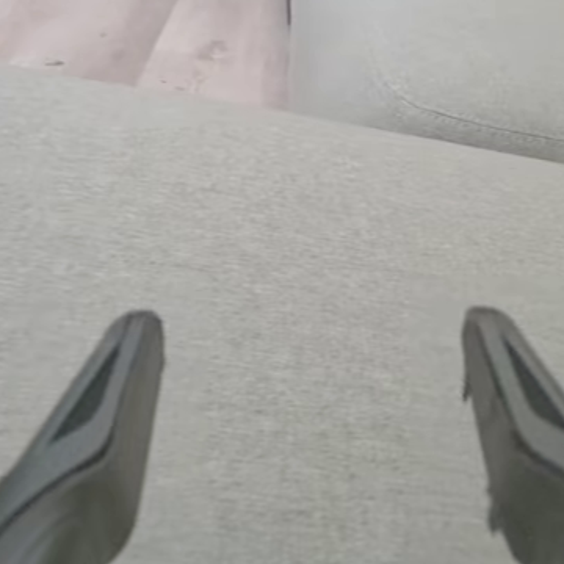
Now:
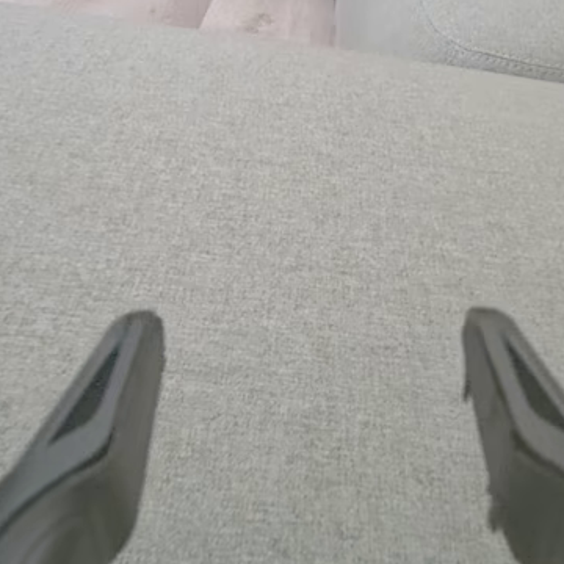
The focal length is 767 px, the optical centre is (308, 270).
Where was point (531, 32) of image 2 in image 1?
[482, 90]
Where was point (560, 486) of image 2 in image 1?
on the gripper
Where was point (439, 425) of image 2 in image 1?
out of view
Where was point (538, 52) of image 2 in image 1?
[488, 112]
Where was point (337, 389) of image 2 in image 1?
out of view
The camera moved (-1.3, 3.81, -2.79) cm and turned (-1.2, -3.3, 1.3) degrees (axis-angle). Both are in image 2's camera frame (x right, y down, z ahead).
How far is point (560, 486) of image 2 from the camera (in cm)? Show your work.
Same point in image 1: it moves with the camera, so can't triangulate
Estimated depth ≈ 7.6 cm
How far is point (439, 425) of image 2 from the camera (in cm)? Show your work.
Same point in image 1: out of view, so can't triangulate
Estimated depth ≈ 22.0 cm
